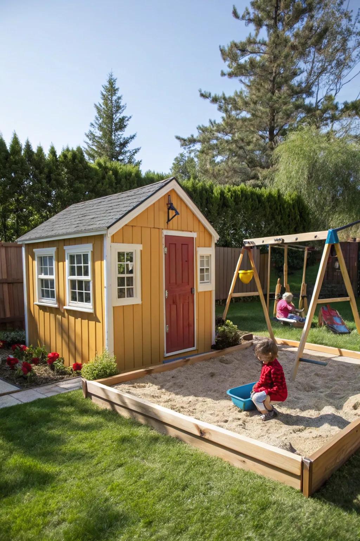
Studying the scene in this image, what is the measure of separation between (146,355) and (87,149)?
30.9 meters

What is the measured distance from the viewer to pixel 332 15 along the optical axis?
2258cm

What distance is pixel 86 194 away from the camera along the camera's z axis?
12789 mm

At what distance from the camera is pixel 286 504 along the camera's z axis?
282 centimetres

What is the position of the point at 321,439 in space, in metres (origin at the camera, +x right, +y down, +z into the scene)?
(1.45, 1.72, 3.67)

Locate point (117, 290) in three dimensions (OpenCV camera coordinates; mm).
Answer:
(-1042, 330, 5965)

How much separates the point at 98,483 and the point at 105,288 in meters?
3.18

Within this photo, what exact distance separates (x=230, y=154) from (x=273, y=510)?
24.7 meters

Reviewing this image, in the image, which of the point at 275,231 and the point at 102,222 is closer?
the point at 102,222

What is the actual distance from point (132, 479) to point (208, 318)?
478 centimetres

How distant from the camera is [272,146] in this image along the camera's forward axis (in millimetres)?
23859

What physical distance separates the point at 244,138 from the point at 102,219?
20.4 metres

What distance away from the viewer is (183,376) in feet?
19.3

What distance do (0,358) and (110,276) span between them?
3.46 m

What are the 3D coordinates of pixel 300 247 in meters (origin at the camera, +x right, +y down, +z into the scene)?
(3.40, -0.66, 10.11)

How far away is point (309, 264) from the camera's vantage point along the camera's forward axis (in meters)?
19.2

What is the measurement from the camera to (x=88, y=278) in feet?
20.5

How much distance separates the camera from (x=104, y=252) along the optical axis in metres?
5.84

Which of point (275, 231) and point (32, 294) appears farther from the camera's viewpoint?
point (275, 231)

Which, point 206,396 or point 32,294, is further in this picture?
point 32,294

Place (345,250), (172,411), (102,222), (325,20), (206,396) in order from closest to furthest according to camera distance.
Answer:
(172,411), (206,396), (102,222), (345,250), (325,20)

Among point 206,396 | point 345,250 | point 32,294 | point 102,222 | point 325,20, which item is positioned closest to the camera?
point 206,396

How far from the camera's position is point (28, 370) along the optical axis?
233 inches
